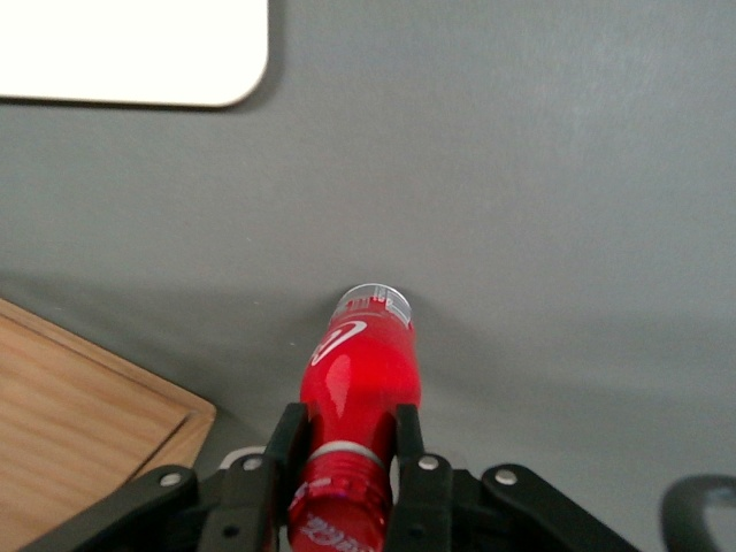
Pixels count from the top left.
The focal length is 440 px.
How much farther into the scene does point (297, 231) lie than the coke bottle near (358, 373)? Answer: 5.6 inches.
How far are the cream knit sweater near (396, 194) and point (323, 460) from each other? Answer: Not in view.
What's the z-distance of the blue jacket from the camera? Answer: No blue jacket in view.
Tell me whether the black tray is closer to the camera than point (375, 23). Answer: Can't see any black tray.
